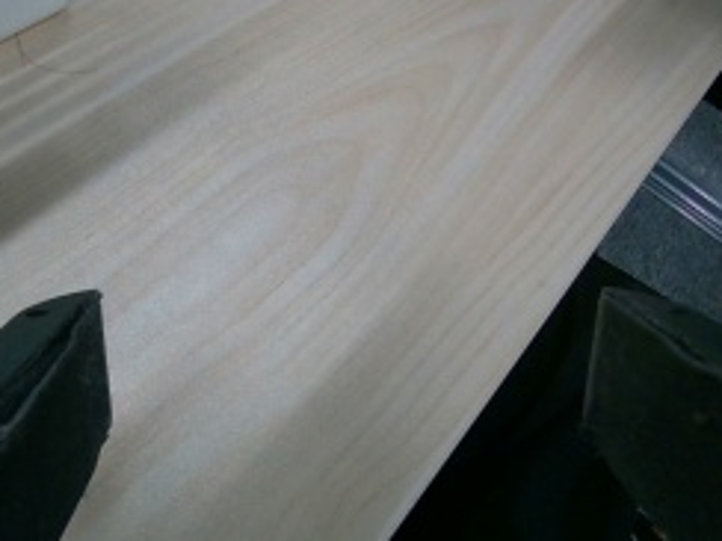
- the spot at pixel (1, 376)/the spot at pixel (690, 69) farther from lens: The spot at pixel (690, 69)
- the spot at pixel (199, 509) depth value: 11 centimetres
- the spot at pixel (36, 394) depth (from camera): 7 centimetres
